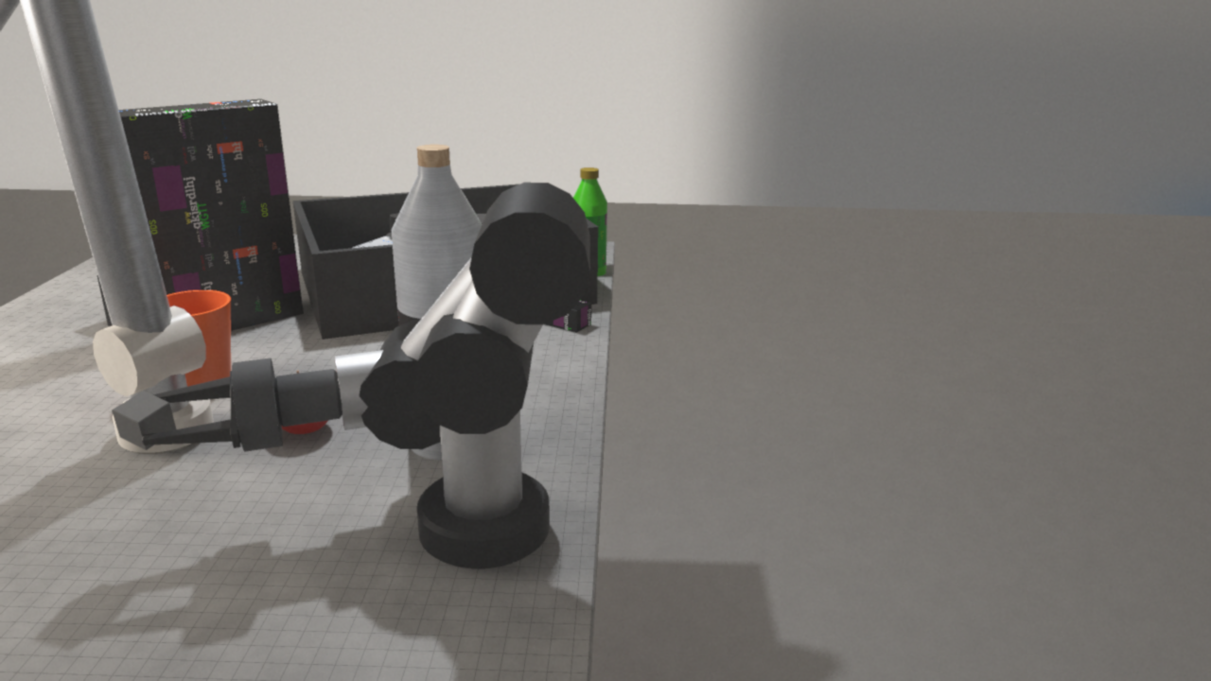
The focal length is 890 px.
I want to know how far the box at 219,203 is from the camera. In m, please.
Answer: The box at 219,203 sits about 1.155 meters away.
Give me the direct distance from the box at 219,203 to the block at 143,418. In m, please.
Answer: The distance is about 0.508 meters.
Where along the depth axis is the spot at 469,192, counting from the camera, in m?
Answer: The depth is 1.498 meters.
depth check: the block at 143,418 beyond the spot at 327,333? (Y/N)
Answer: N
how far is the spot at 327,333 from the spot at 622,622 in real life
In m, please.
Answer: Straight line: 1.170 meters.
